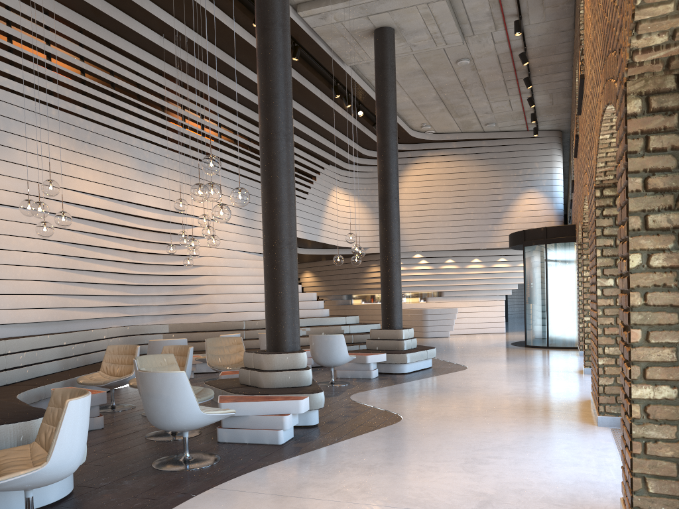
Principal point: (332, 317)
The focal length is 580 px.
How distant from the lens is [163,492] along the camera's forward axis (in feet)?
12.8

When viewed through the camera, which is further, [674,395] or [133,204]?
[133,204]

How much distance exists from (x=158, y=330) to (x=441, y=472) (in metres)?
7.83

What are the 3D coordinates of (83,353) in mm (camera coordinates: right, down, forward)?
(-3733, 538, 8770)

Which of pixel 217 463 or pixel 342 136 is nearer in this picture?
pixel 217 463

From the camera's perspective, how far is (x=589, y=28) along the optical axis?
5.64 meters

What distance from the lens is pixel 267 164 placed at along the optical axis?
6230 millimetres

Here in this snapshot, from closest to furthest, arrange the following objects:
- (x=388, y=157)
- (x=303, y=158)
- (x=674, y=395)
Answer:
(x=674, y=395)
(x=388, y=157)
(x=303, y=158)

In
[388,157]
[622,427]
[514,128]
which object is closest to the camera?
[622,427]

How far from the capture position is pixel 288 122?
20.5 feet

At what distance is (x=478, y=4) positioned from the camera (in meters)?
9.83

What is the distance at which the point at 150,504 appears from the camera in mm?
3677

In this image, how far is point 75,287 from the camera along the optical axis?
8.38 meters

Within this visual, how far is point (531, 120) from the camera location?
15448 millimetres

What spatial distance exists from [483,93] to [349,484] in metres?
12.6

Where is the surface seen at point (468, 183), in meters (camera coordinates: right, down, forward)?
(4.14, -4.10, 17.82)

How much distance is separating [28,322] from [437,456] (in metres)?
5.55

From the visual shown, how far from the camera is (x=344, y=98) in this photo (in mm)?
13492

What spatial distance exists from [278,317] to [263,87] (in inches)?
96.5

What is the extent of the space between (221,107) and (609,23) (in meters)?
9.57

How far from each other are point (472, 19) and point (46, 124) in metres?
7.31

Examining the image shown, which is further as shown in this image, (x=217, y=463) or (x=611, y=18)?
(x=217, y=463)

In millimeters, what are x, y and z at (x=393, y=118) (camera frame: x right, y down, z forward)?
(1071, -3500, 10290)
